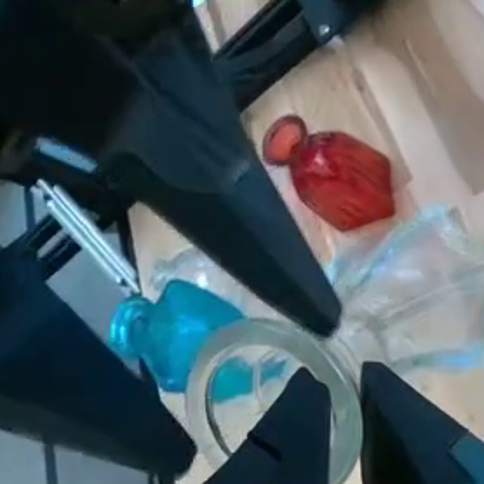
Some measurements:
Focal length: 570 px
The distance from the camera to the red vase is 40.5 cm.
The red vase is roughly 5.9 cm across.
